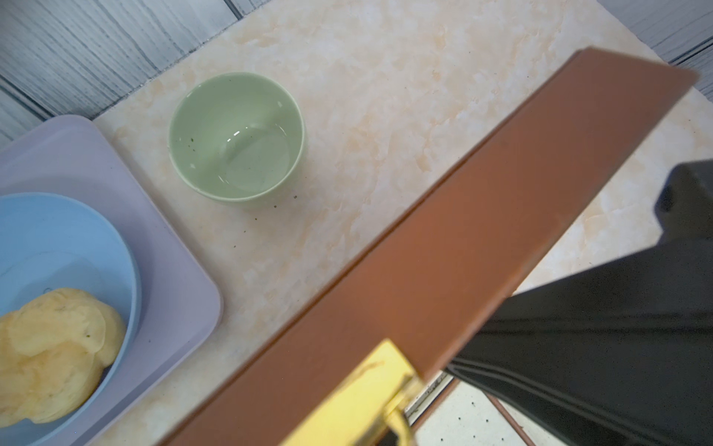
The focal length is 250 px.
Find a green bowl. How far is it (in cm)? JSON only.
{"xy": [236, 132], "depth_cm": 24.4}
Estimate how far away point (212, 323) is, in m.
0.23
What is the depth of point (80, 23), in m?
0.22
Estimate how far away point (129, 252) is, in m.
0.21
